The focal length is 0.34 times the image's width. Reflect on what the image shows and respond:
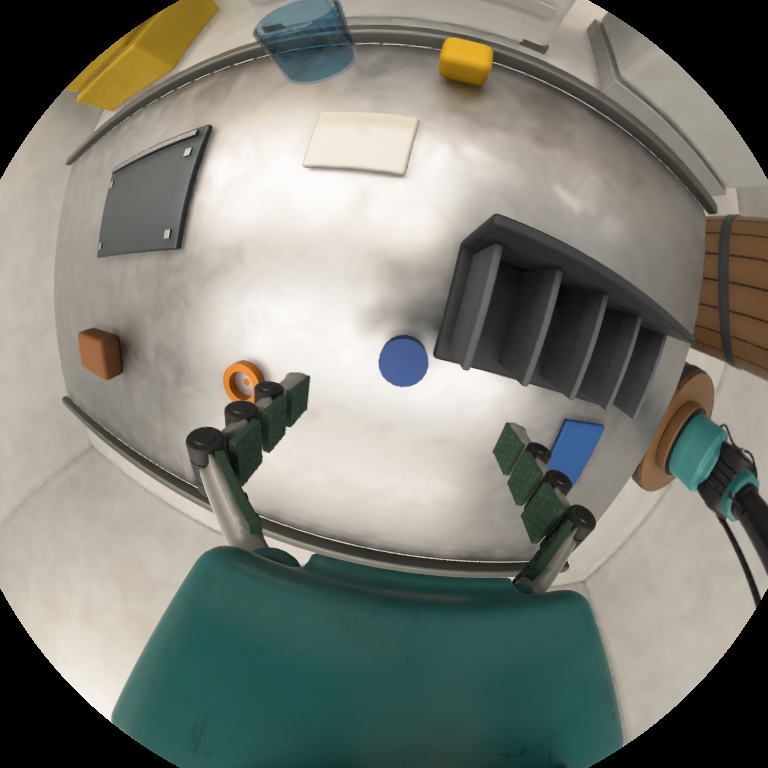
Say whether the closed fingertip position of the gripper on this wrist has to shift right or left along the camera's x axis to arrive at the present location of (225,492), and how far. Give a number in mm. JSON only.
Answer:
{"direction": "left", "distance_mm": 57}

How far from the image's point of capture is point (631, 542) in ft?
4.720

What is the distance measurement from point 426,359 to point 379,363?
41mm

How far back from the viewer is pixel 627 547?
1459mm

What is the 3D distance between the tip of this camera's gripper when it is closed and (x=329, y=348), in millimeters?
131

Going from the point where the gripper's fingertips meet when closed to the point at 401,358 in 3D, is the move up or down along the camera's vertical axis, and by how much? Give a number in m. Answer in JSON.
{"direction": "up", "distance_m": 0.040}

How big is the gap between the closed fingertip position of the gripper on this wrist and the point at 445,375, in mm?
112

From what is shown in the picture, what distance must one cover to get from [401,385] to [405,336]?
0.044 meters

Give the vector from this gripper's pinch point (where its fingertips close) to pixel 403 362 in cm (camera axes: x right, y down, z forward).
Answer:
(0.4, -3.7, 7.8)

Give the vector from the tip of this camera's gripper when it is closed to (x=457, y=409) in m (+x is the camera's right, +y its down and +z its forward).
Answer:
(0.061, 0.007, 0.110)

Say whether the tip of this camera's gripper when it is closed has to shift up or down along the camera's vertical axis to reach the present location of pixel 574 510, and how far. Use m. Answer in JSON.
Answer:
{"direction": "down", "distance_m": 0.031}

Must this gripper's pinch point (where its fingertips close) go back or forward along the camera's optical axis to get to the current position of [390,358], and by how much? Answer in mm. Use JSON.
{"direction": "forward", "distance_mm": 78}

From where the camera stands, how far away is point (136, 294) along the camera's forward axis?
0.797ft

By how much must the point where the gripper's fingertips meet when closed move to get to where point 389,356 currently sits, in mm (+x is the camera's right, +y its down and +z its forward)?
(-8, -42, 77)

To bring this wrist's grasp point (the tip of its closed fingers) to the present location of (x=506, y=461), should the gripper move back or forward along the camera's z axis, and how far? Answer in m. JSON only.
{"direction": "back", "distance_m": 0.019}

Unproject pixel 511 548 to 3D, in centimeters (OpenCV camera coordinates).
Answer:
(21.1, 27.2, 33.8)

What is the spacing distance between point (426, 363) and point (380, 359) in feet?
0.131

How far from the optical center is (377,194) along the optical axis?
0.192 meters

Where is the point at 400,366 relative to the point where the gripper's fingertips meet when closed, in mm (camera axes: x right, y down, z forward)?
(1, -34, 79)

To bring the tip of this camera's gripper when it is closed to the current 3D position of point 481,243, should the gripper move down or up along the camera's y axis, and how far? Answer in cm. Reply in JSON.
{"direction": "up", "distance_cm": 11.9}
